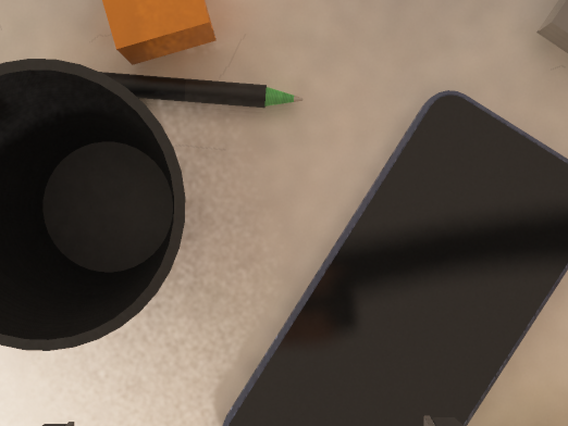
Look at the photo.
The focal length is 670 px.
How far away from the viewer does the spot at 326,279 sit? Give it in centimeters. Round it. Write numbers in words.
twenty-five centimetres

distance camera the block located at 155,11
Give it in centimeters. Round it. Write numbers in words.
twenty-three centimetres

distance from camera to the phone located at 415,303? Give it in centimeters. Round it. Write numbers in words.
twenty-five centimetres

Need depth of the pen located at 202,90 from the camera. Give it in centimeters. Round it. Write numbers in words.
twenty-five centimetres

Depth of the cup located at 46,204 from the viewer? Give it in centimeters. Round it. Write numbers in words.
twenty-five centimetres

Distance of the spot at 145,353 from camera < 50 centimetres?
yes

